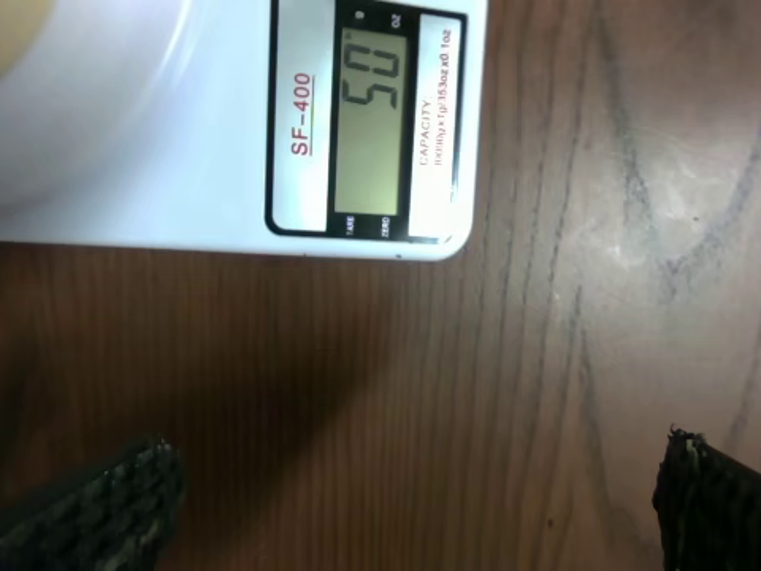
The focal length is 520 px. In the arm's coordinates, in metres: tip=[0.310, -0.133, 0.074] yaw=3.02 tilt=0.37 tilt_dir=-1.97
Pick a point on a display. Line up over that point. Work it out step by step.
Display: at (373, 68)
Where the gripper would land: (394, 358)
Gap right in the picture ≈ -0.008 m
Gap up in the picture ≈ 0.090 m
Picture right, in the arm's axes = (cos(yaw), sin(yaw)) = (cos(3.02), sin(3.02)) = (-0.993, 0.121)
Picture up, in the arm's axes = (-sin(yaw), cos(yaw)) = (-0.121, -0.993)
Move = gap right · picture right + gap up · picture up = -0.008 · (-0.993, 0.121) + 0.090 · (-0.121, -0.993) = (-0.003, -0.090) m
Goal = tip + move = (0.310, -0.133) + (-0.003, -0.090) = (0.307, -0.223) m
Distance to move = √((-0.003)² + (-0.090)²) = 0.090 m
Lined up before the move (within 0.02 m)? 0.090 ≥ 0.02, so no
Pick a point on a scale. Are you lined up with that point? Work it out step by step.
Scale: at (217, 126)
Where the gripper would land: (394, 358)
Gap right in the picture ≈ -0.050 m
Gap up in the picture ≈ 0.071 m
Picture right, in the arm's axes = (cos(yaw), sin(yaw)) = (cos(3.02), sin(3.02)) = (-0.993, 0.121)
Picture up, in the arm's axes = (-sin(yaw), cos(yaw)) = (-0.121, -0.993)
Move = gap right · picture right + gap up · picture up = -0.050 · (-0.993, 0.121) + 0.071 · (-0.121, -0.993) = (0.041, -0.077) m
Goal = tip + move = (0.310, -0.133) + (0.041, -0.077) = (0.351, -0.210) m
Distance to move = √(0.041² + (-0.077)²) = 0.087 m
Lined up (within 0.02 m)? 0.087 ≥ 0.02, so no
